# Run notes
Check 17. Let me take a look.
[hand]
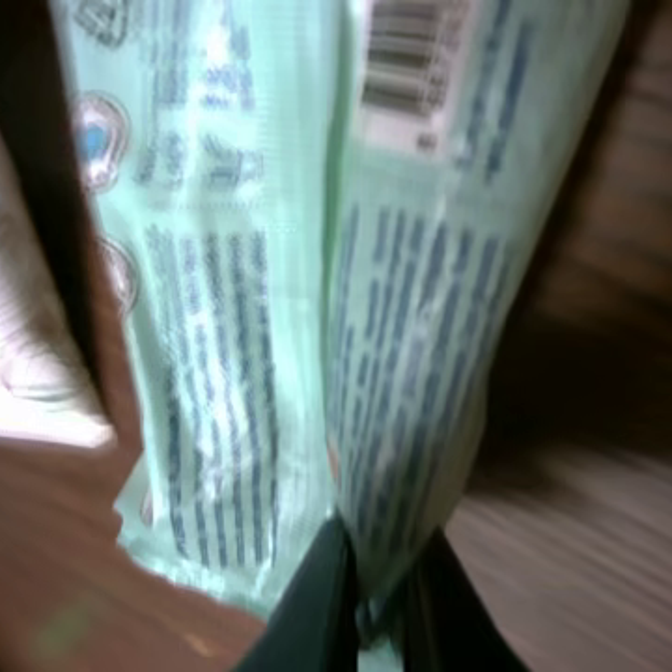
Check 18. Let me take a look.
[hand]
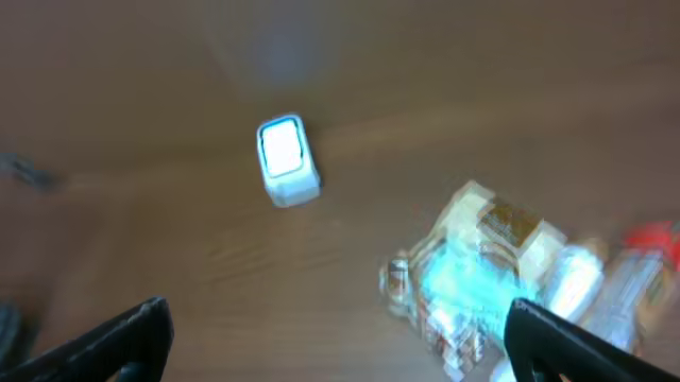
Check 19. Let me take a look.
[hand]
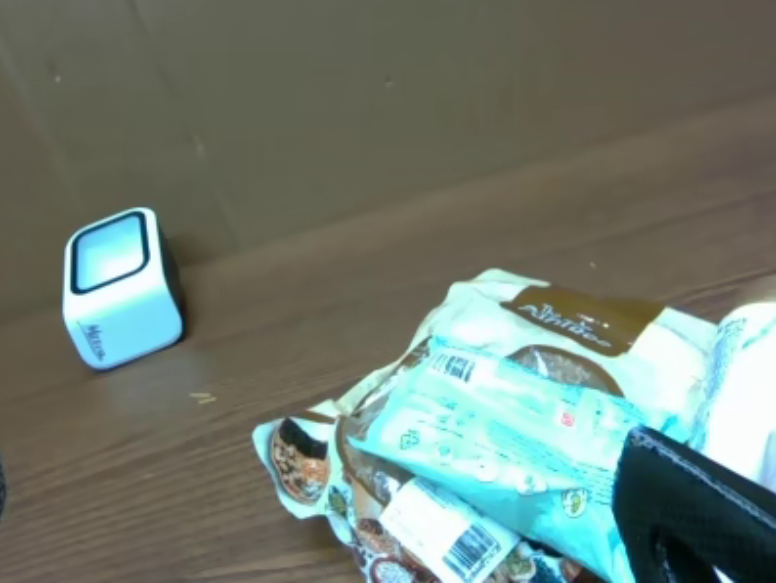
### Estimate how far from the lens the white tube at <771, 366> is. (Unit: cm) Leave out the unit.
24.5

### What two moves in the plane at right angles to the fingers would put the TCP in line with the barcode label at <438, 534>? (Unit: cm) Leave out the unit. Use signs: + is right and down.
+5.6, +15.6

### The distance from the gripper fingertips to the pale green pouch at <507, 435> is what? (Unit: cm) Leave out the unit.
20.8

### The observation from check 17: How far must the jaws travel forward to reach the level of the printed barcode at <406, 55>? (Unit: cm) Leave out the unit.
1.3

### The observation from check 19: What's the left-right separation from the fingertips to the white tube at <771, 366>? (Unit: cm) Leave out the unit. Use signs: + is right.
+18.1

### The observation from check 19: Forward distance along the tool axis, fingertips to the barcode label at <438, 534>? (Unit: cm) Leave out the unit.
11.7

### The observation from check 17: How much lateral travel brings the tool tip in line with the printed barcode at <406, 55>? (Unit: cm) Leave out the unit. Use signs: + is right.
+0.3

